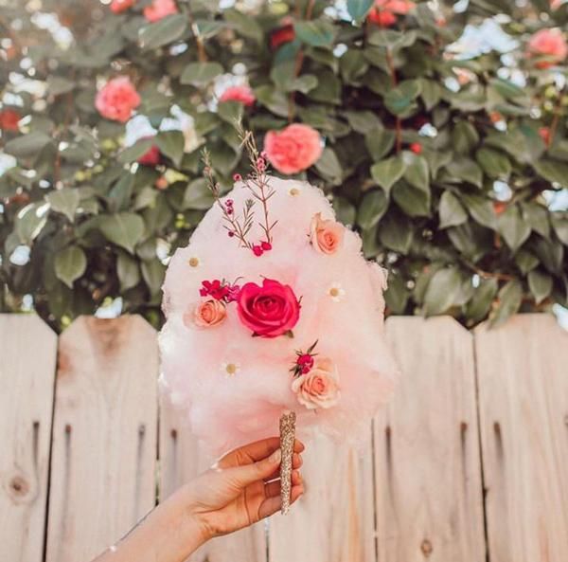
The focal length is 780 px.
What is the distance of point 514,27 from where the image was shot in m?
1.80

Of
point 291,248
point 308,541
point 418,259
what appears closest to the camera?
point 291,248

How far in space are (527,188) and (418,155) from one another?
0.28m

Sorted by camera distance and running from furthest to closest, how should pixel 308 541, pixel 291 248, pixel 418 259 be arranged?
1. pixel 418 259
2. pixel 308 541
3. pixel 291 248

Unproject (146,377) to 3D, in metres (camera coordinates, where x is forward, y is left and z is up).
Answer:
(1.43, 0.25, -0.18)

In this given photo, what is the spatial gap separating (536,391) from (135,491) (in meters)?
0.75

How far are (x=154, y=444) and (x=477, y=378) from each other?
60 centimetres

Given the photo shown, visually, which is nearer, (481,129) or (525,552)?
(525,552)

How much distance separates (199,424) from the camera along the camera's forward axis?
37.4 inches

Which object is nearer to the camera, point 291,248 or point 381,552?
point 291,248

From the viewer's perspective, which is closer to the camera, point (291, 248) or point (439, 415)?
point (291, 248)

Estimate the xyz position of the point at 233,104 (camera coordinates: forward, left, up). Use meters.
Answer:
(1.57, 0.10, 0.35)

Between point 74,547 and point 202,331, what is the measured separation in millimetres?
636

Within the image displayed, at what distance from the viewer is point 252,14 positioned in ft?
6.14

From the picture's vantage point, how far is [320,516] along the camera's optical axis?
138 cm

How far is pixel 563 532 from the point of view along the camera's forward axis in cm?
139

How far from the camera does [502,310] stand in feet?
4.93

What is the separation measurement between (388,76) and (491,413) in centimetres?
72

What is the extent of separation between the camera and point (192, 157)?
1.59 meters

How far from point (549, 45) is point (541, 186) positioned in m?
0.33

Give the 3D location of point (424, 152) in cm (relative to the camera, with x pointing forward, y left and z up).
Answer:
(158, -28, 26)

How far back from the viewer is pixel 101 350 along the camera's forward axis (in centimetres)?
145

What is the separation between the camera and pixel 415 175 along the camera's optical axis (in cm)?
151
